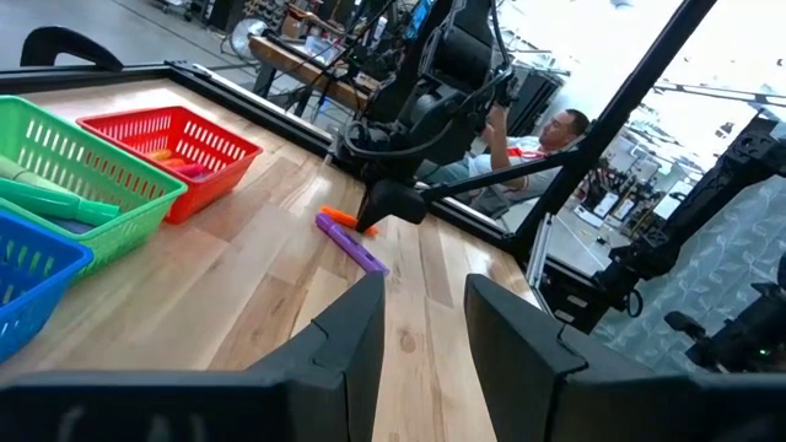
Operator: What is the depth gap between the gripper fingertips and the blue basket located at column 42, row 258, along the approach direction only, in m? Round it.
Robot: 0.10 metres
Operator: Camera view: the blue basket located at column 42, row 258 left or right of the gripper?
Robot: left
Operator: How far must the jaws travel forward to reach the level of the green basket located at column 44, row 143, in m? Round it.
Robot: 0.22 metres
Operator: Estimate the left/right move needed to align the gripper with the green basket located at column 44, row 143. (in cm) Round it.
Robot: left 29 centimetres
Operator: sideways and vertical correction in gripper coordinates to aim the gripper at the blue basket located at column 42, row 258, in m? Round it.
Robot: left 0.21 metres, then down 0.04 metres
